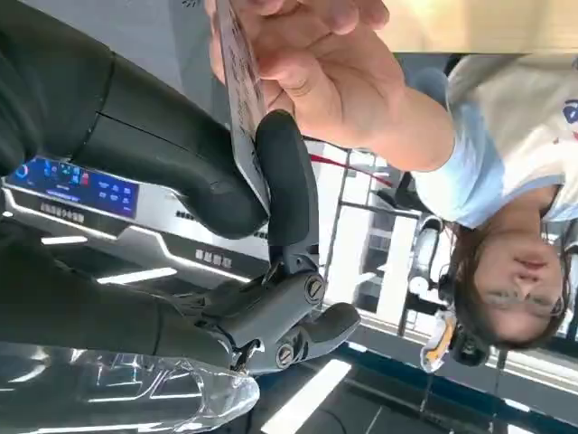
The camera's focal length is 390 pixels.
What's the camera's distance to pixel (x=502, y=227)? Use cm. Answer: 76.9 centimeters
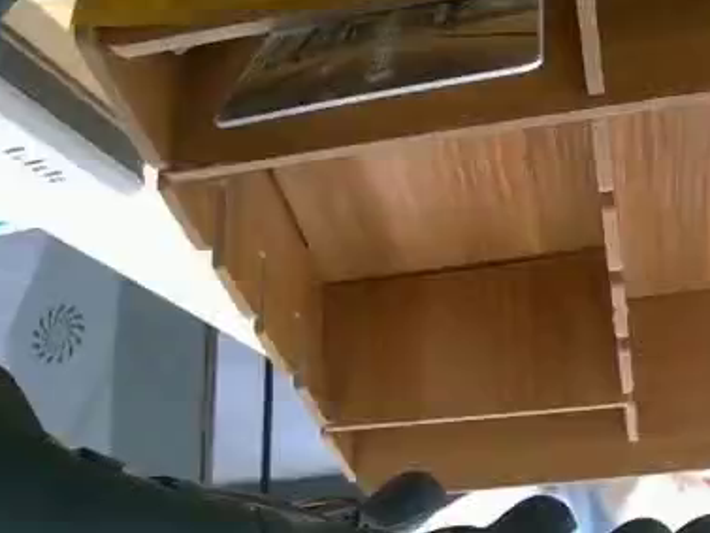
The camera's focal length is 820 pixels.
What's the camera's distance to the card @ (x=383, y=48)? Use cm. Answer: 14.6 centimeters
